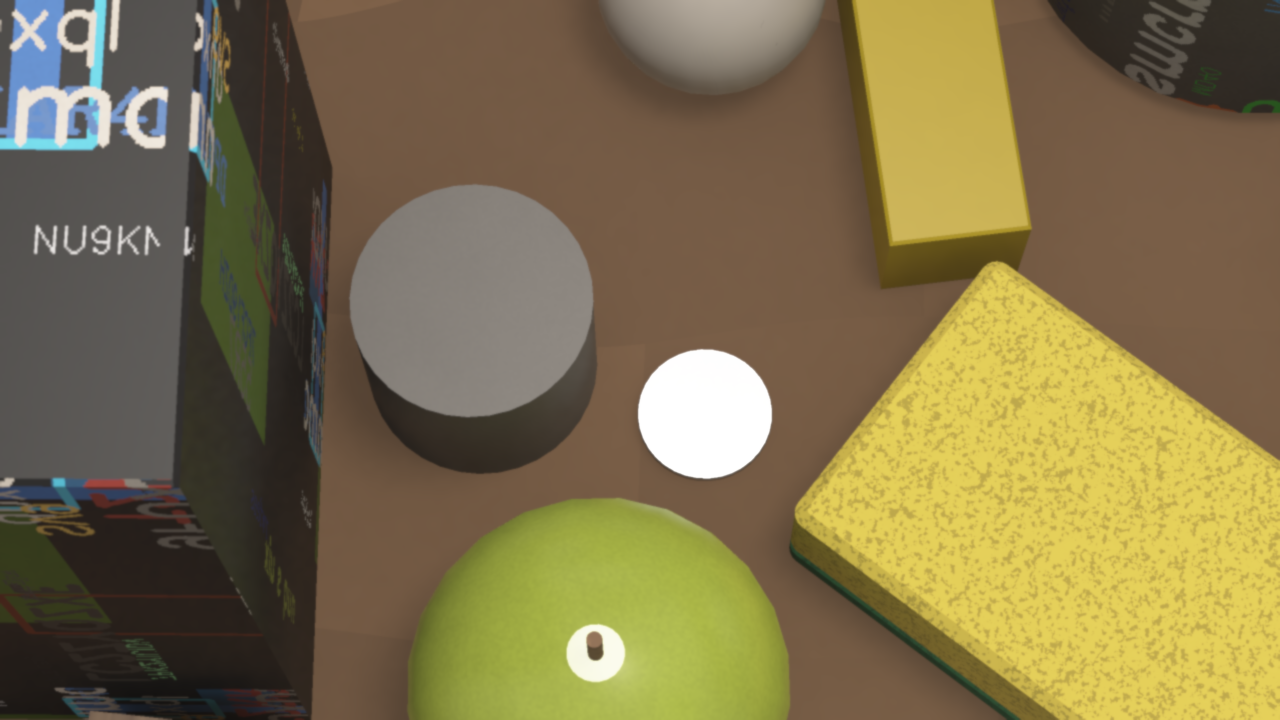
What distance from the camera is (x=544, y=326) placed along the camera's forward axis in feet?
1.736

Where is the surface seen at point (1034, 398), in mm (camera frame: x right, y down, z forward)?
(64, 6, 534)

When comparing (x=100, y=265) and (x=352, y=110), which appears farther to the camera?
(x=352, y=110)

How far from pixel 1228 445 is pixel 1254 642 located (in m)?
0.033

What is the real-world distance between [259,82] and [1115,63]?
0.559ft

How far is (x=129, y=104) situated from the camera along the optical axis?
41.0 cm

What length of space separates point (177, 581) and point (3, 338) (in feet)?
0.188

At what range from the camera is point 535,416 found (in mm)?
535

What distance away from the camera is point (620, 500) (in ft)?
1.697

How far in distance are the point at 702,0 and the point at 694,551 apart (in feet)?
0.317

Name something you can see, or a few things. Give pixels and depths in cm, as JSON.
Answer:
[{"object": "coin", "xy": [704, 415], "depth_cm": 56.0}]

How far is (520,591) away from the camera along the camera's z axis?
500mm

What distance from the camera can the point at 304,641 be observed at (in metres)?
0.535

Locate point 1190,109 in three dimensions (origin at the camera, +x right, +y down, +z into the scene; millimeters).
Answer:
(97, -44, 578)

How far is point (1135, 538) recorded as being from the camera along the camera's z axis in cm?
52.7

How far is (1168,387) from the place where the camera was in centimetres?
53.5

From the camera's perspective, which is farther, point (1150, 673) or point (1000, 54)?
point (1000, 54)
